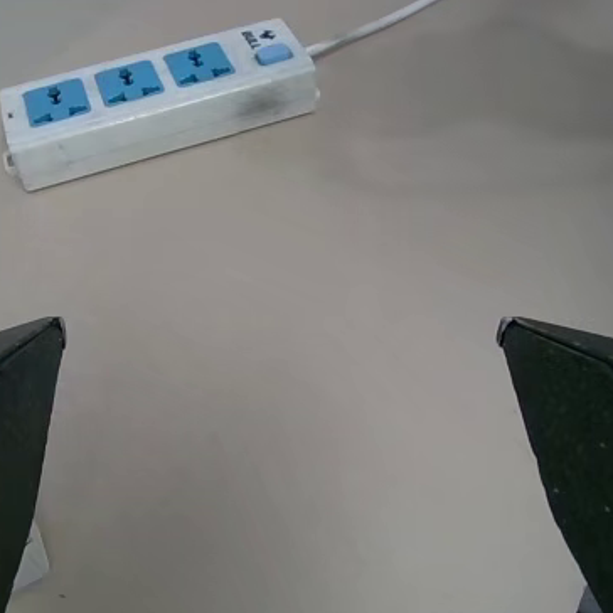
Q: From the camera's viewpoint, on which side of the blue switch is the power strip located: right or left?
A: left
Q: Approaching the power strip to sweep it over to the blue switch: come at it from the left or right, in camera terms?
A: left
